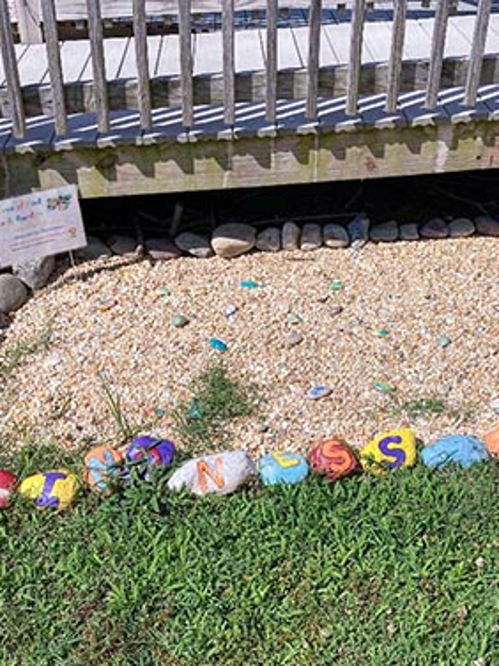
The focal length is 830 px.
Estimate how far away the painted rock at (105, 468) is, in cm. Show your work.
Edges: (102, 445), (102, 491)
Real size: about 15.0 cm
Size in the image = 491 - 445 = 46 px
Distance = focal length * real size / size in the image = 830 * 15.0 / 46 = 270.7 cm
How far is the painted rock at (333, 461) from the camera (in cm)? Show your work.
Edges: (307, 458), (357, 458)
Real size: about 17.0 cm
Size in the image = 357 - 307 = 50 px
Distance = focal length * real size / size in the image = 830 * 17.0 / 50 = 282.2 cm
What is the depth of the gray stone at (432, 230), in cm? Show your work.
Edges: (419, 230), (448, 230)
Real size: about 14.5 cm
Size in the image = 448 - 419 = 29 px
Distance = focal length * real size / size in the image = 830 * 14.5 / 29 = 415.0 cm
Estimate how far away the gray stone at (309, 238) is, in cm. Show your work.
Edges: (310, 223), (310, 250)
Real size: about 13.2 cm
Size in the image = 250 - 223 = 27 px
Distance = focal length * real size / size in the image = 830 * 13.2 / 27 = 405.8 cm
